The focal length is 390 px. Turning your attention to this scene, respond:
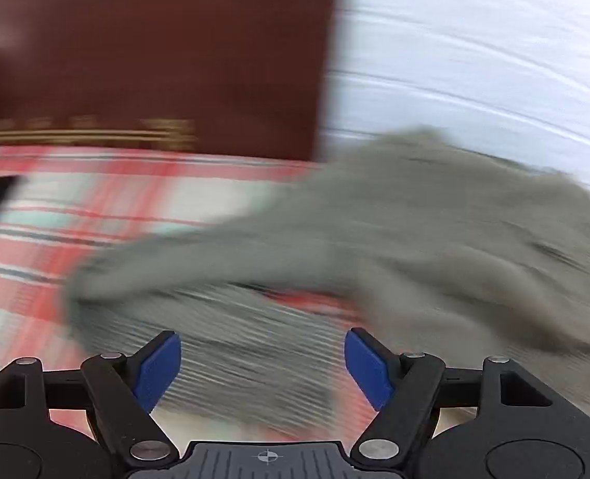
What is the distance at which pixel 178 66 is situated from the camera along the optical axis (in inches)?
15.66

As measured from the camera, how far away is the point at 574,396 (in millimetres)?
219

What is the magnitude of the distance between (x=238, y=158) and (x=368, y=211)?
0.176 metres

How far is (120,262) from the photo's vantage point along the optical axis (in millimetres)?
248

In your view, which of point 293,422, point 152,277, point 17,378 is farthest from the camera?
point 152,277

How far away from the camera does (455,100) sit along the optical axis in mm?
427

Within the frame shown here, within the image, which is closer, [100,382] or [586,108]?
[100,382]

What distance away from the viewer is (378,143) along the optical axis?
0.396 metres

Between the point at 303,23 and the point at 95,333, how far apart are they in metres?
0.353

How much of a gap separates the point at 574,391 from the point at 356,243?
22.2cm

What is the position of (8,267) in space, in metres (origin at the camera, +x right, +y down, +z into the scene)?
(-0.262, 0.026, 0.285)

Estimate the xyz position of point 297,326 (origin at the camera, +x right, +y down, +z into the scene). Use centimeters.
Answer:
(0.2, 6.1, 26.9)

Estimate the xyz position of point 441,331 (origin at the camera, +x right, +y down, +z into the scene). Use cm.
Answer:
(11.1, 6.9, 27.3)

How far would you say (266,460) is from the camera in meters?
0.057

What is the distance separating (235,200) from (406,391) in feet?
1.064

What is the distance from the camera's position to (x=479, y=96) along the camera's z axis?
42.1 centimetres

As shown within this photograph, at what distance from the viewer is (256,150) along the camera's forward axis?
46.2cm

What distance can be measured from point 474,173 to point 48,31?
531 mm

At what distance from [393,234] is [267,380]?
6.96 inches

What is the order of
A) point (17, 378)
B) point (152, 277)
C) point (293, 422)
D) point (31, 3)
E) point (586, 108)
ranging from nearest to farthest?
point (17, 378)
point (293, 422)
point (152, 277)
point (31, 3)
point (586, 108)

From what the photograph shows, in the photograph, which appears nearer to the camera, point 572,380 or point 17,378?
point 17,378

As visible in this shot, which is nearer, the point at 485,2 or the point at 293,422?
the point at 293,422

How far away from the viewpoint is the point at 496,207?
1.277ft
